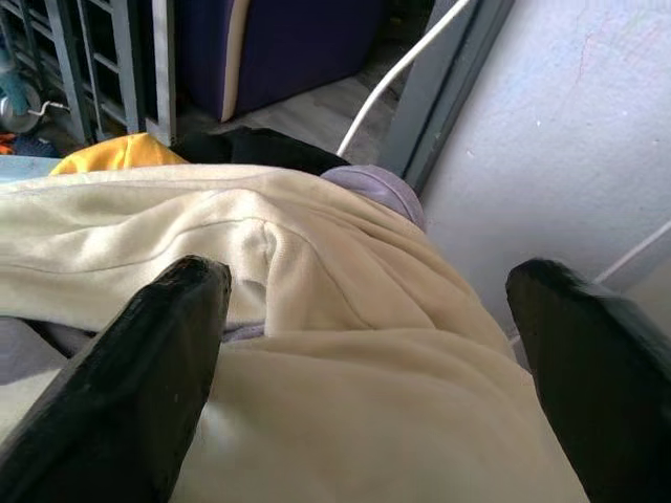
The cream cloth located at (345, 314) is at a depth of 13.0 cm.
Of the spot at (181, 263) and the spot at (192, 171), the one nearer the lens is the spot at (181, 263).
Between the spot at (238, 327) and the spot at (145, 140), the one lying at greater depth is the spot at (145, 140).
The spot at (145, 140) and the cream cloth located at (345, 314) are 15.6 cm apart.
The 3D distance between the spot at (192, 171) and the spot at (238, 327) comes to 7.9 cm.
